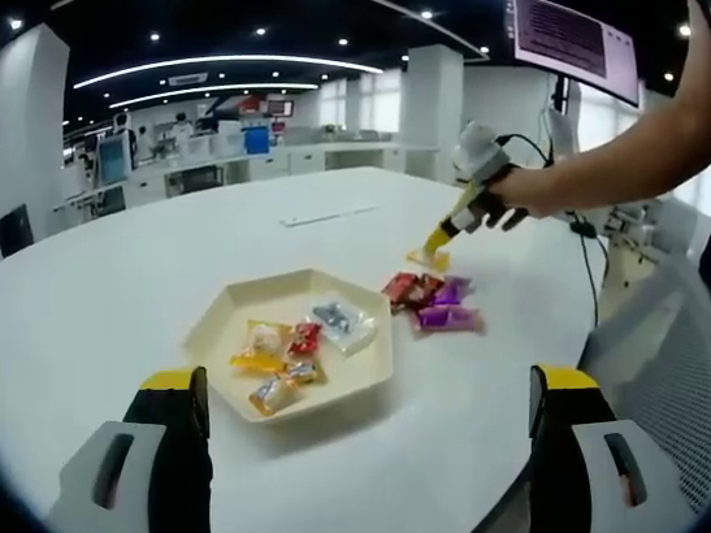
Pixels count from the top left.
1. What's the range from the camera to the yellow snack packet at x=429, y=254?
about 0.42 meters
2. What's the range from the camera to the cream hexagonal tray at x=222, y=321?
about 0.29 meters
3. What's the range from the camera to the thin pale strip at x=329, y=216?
about 0.66 meters
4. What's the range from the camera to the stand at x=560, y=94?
about 1.04 meters
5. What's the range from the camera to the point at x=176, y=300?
about 0.33 meters
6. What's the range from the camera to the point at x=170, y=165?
about 1.94 meters
